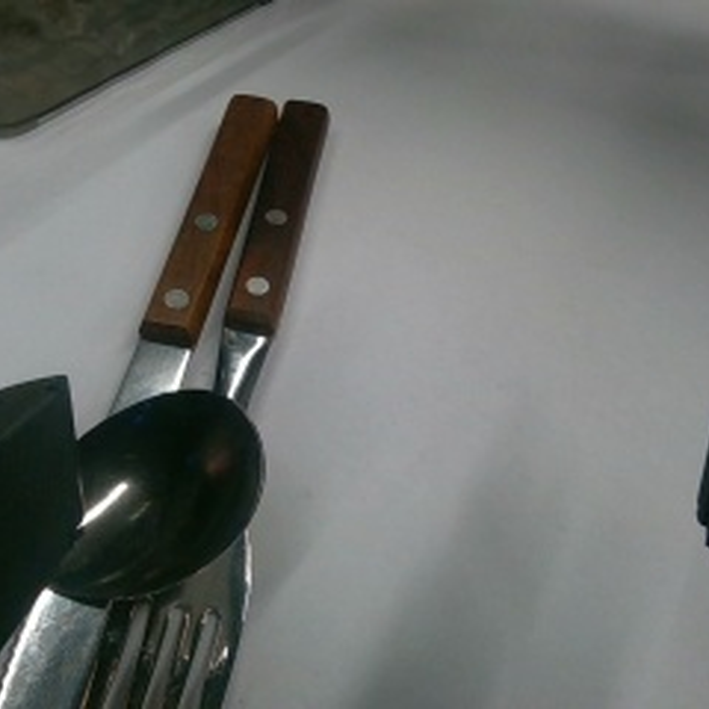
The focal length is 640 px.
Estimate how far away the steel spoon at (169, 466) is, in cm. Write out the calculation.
Real span: about 3.7 cm
Edges: (144, 595), (185, 392)
Span in the image = sqrt((185 - 144)^2 + (595 - 392)^2) = 207 px
Depth = focal length * real span / span in the image = 640 * 3.7 / 207 = 11.4 cm
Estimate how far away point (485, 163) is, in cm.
22.5
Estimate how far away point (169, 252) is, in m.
0.164
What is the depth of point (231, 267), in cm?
17.1
